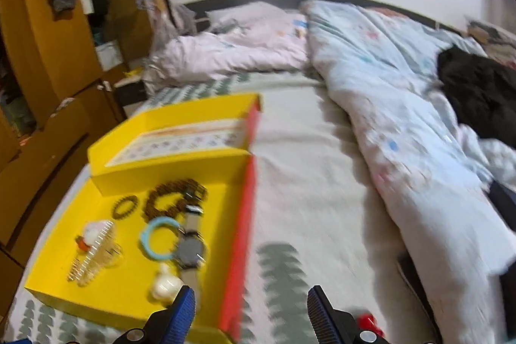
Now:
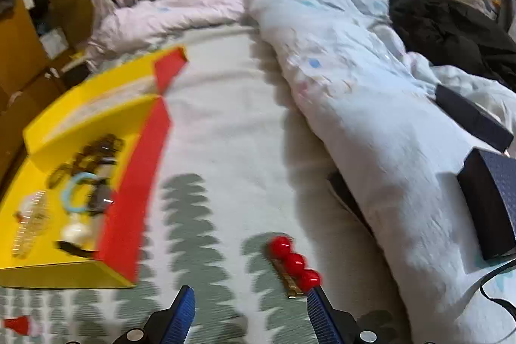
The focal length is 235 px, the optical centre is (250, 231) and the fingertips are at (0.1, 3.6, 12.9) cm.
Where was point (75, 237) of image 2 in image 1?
[169, 291]
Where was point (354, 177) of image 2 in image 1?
[426, 269]
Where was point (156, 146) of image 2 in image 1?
[250, 208]
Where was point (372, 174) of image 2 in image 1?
[442, 270]
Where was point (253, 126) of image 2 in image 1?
[337, 202]
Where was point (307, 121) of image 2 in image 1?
[386, 206]
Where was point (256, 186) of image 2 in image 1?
[342, 263]
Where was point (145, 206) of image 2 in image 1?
[243, 269]
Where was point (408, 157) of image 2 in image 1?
[469, 259]
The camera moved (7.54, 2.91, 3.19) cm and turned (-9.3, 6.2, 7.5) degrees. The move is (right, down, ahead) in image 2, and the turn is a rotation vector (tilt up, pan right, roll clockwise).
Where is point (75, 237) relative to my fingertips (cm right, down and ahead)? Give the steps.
Match in image 1: (169, 291)
Lens distortion: too large to triangulate
Depth by eye: about 18.3 cm
Right of the camera: about -17.2 cm
Down from the camera: about 0.6 cm
Offset = (right, down, depth) - fingertips = (-17.2, 0.6, 18.3) - (0.1, 3.6, 12.9) = (-17.3, -3.0, 5.4) cm
Between the fingers? no
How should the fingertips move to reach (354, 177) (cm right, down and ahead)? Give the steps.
Match in image 1: (426, 269)
Lens distortion: too large to triangulate
Depth by eye: about 18.3 cm
Right of the camera: about 9.0 cm
Down from the camera: about -4.6 cm
Offset = (right, down, depth) - fingertips = (9.0, -4.6, 18.3) - (0.1, 3.6, 12.9) = (8.9, -8.2, 5.4) cm
Between the fingers? no
